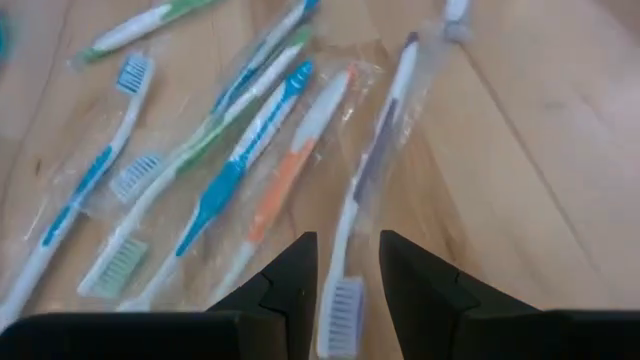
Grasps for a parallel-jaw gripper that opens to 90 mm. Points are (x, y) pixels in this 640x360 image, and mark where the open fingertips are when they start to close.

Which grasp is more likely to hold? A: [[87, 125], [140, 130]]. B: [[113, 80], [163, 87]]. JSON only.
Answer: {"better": "B", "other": "misses"}

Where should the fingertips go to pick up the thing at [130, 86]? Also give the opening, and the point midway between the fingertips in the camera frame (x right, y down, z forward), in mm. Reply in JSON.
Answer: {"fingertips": [[113, 85], [165, 75]], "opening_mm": 34, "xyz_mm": [-115, -65, 203]}

